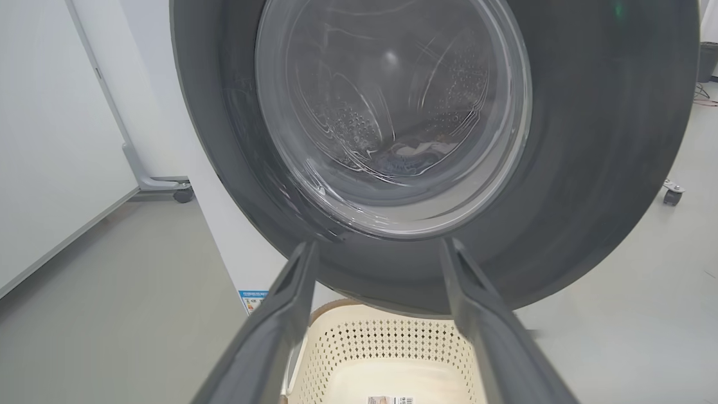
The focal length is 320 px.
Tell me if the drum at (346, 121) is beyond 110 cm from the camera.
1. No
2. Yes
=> 1
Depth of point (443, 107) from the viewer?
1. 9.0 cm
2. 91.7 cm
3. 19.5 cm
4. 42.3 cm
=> 4
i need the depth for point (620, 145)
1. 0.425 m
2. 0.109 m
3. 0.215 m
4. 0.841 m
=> 3
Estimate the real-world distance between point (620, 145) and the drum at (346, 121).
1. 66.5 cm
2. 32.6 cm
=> 2
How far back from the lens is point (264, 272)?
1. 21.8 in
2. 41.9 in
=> 1
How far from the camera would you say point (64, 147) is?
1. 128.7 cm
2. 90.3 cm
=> 2
